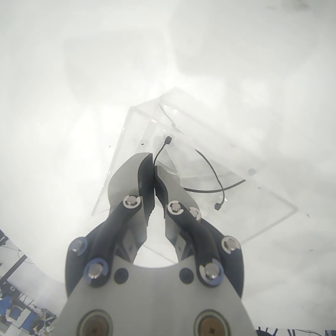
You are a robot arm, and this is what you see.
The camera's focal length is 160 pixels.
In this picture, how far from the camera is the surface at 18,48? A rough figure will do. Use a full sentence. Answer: The z-distance from the camera to the surface at 18,48 is 4 in.
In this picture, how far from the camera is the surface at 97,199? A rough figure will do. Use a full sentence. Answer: The z-distance from the camera to the surface at 97,199 is 7 in.
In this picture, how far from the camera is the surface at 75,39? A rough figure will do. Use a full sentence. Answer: The z-distance from the camera to the surface at 75,39 is 4 in.
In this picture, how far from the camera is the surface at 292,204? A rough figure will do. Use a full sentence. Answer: The z-distance from the camera to the surface at 292,204 is 5 in.
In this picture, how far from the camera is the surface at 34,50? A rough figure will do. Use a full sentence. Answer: The z-distance from the camera to the surface at 34,50 is 4 in.
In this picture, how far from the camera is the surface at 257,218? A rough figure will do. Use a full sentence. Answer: The z-distance from the camera to the surface at 257,218 is 5 in.
